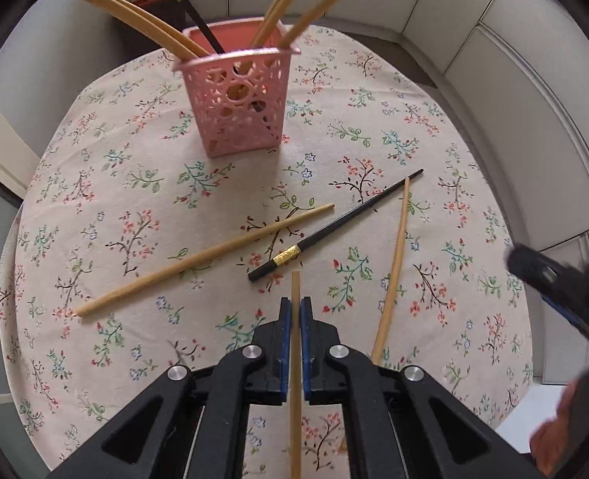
Can you estimate how far the wooden chopstick at (296, 380) is from the pink perforated holder at (241, 104)? [millimeters] Number only.
=> 184
What distance is there between the spot at (349, 99) and the spot at (221, 183)? [millimeters] Number only.
=> 180
Find the distance between the spot at (151, 123) and the spot at (374, 89). [millimeters] Number only.
=> 274
Which sits closer to the camera, the pink perforated holder at (241, 104) or the spot at (374, 89), in this frame?
=> pink perforated holder at (241, 104)
What's the depth to the wooden chopstick at (296, 380)? [millimeters] Number only.
=> 118
Compute the depth of the spot at (151, 123) in camera coordinates. [millimeters] Number only.
=> 203
Guess how far the spot at (349, 99) is from the lens. [millimeters] Number only.
=> 242
